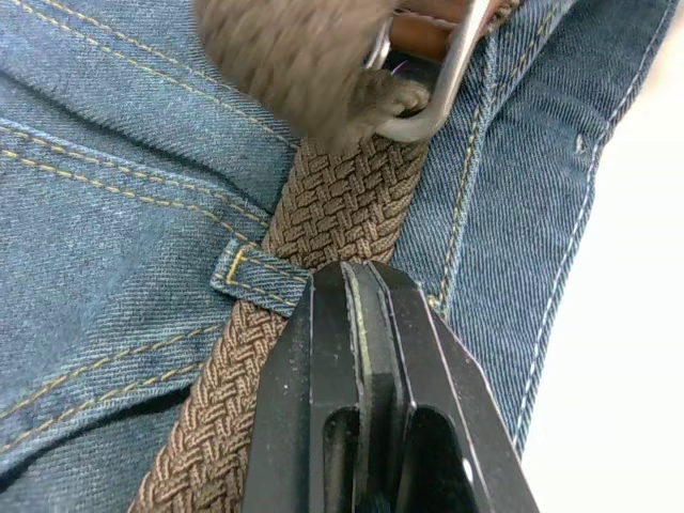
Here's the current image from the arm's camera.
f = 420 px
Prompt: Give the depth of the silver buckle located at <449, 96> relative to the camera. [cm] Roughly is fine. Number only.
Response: 9

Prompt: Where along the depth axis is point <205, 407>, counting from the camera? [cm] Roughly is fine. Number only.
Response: 8

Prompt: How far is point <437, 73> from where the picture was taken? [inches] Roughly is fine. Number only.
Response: 4

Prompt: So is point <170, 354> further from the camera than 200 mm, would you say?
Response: no

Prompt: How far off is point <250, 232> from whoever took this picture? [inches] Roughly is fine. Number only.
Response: 4

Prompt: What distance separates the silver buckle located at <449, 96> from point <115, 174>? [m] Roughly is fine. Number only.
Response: 0.08

